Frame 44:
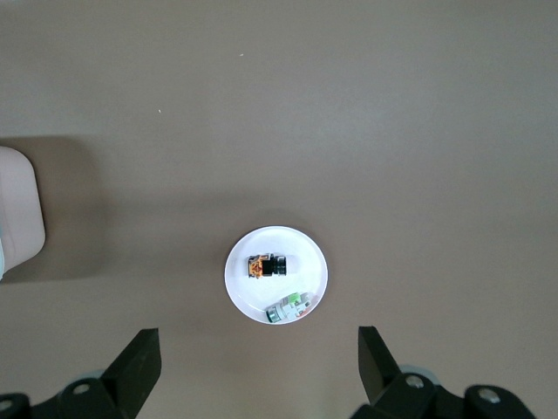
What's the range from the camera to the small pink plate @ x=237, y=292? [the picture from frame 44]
0.620 metres
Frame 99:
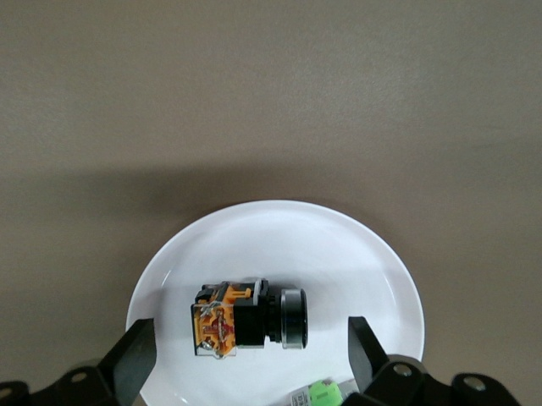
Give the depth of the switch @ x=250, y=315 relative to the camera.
0.185 metres
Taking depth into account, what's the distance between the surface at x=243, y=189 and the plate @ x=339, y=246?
0.070 metres
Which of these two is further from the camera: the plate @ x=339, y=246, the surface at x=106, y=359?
the plate @ x=339, y=246
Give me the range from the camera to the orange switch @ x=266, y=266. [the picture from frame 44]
0.589 metres
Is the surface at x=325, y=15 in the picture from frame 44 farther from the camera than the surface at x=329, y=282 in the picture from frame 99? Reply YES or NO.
YES
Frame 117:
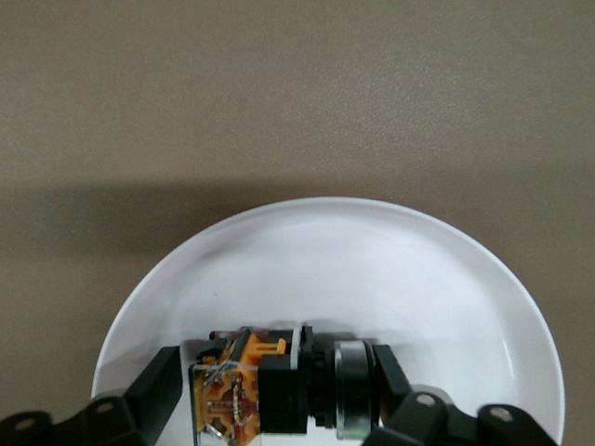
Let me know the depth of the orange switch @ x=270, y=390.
0.124 metres
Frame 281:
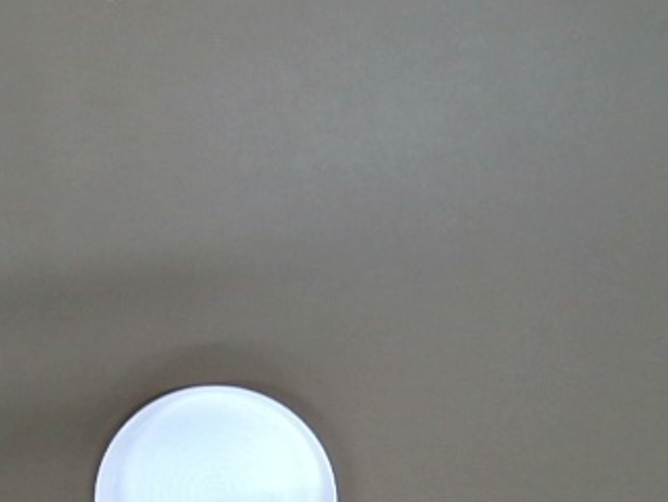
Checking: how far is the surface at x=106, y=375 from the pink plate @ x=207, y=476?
0.111 metres
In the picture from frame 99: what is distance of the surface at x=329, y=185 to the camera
0.205 metres
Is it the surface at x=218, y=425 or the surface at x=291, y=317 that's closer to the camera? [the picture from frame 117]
the surface at x=218, y=425
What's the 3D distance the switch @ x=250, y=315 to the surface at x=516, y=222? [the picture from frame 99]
0.181 metres
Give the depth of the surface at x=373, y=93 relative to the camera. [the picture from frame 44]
0.573 metres
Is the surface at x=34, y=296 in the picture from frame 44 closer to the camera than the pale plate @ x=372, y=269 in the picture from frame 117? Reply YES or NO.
NO
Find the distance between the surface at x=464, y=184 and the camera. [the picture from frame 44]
0.600 metres
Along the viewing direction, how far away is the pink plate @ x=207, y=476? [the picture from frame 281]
0.606 metres
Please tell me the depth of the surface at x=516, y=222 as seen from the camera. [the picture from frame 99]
0.212 metres
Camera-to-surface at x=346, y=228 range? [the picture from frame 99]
0.198 metres
